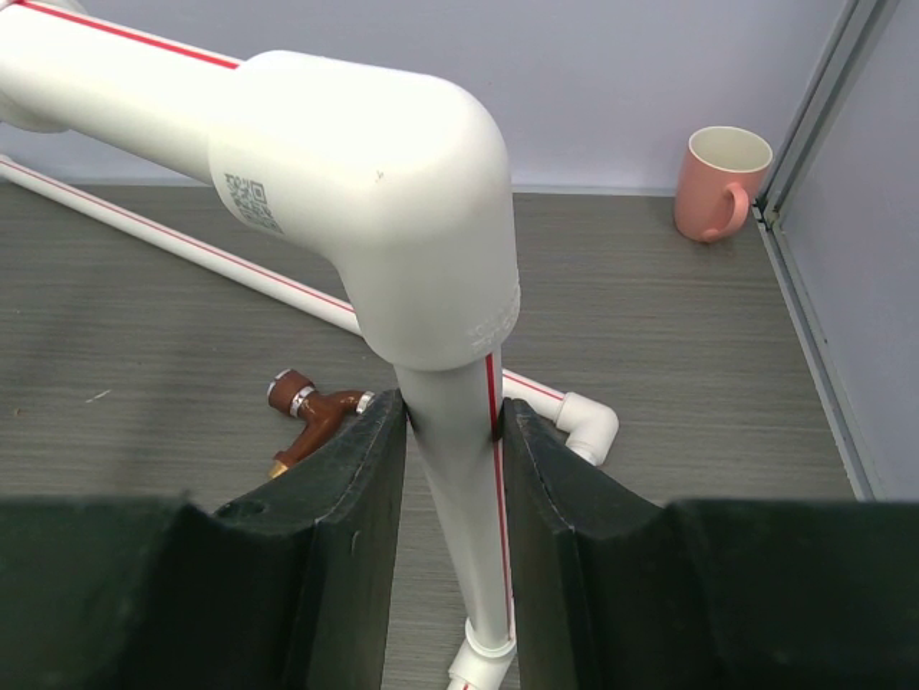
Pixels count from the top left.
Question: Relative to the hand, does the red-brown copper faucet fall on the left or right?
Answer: left

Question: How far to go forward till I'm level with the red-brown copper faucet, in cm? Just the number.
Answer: 19.5

